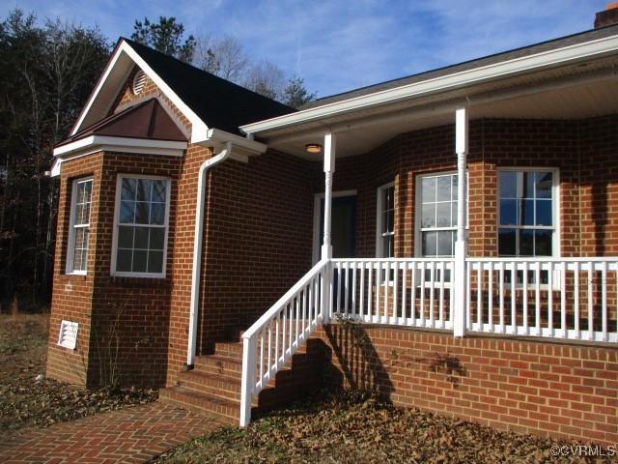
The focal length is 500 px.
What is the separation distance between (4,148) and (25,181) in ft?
5.48

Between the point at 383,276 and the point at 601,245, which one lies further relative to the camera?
the point at 383,276

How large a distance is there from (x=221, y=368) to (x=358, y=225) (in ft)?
12.1

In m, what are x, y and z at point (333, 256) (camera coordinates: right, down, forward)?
(0.49, 0.49, 9.88)

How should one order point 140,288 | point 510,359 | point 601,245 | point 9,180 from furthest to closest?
point 9,180
point 140,288
point 601,245
point 510,359

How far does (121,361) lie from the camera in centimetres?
779

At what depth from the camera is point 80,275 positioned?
816cm

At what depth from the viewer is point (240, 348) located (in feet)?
23.3

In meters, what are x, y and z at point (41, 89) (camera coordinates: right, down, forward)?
(-11.24, -5.97, 20.86)

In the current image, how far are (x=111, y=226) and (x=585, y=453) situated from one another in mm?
7061

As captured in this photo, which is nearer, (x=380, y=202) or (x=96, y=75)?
(x=380, y=202)

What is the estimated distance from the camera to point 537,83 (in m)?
5.76

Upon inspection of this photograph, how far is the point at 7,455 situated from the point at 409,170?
20.9ft

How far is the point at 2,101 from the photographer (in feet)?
64.8

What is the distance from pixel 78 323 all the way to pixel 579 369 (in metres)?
7.13

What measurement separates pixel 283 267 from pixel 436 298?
293 cm

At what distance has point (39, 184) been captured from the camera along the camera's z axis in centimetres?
1928

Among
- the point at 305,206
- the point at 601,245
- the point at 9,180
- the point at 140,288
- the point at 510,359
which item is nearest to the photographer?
the point at 510,359

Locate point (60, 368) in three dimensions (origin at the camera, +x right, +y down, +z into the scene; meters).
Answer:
(-4.16, 2.29, 8.32)

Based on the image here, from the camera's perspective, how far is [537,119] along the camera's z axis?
23.2 ft

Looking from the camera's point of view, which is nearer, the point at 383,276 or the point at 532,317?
the point at 532,317

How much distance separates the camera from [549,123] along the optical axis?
7043 mm

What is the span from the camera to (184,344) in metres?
7.67
